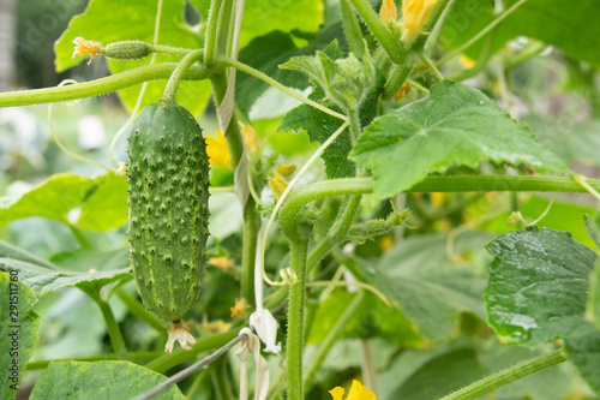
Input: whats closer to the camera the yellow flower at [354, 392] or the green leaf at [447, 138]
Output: green leaf
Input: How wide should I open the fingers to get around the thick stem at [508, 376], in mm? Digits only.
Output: 7
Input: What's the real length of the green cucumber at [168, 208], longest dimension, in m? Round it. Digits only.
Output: 0.11
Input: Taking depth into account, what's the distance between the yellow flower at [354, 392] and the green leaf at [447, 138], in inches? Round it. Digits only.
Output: 5
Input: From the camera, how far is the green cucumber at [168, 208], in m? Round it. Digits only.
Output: 0.41
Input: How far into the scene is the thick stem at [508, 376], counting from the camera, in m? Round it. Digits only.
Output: 0.40
